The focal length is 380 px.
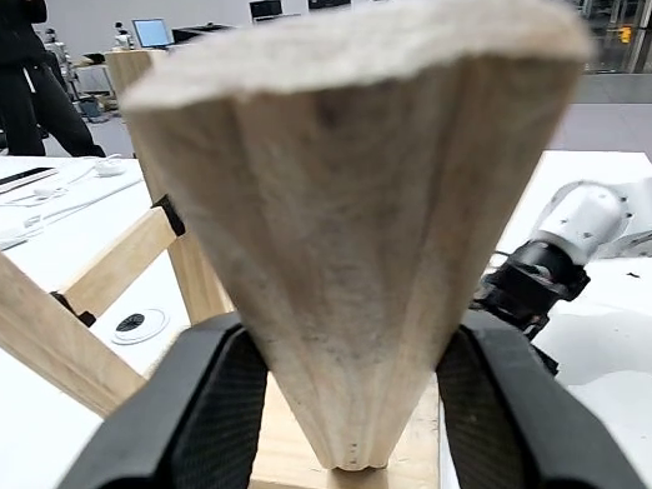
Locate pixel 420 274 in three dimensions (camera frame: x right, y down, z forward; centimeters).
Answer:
(1.5, 0.5, 5.8)

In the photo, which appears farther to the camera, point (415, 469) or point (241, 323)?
point (415, 469)

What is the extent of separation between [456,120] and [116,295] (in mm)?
220

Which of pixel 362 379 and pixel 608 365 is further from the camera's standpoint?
pixel 608 365

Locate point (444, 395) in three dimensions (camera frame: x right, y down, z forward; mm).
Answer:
(27, 34, 81)

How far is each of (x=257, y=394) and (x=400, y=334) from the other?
0.04 m

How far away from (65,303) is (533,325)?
10.99 inches

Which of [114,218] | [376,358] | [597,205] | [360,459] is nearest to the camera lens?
[376,358]

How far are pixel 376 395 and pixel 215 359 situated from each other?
4.5 centimetres

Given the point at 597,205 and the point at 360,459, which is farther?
the point at 597,205

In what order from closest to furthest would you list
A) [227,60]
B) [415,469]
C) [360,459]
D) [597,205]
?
[227,60]
[360,459]
[415,469]
[597,205]

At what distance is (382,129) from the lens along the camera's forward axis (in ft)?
0.14

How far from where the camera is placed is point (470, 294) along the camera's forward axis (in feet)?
0.21

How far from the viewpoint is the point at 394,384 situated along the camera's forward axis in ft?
0.29

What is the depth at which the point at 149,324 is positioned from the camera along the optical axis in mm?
400

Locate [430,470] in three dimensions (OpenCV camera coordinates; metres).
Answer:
(0.059, 0.128, 0.199)

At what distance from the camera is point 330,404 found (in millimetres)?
97

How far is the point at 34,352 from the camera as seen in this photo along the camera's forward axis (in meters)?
0.18

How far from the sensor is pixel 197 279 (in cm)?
26.9

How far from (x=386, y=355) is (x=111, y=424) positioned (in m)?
0.05

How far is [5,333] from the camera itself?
173mm

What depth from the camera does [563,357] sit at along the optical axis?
29.1cm

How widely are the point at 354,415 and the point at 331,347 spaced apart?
4.2 centimetres
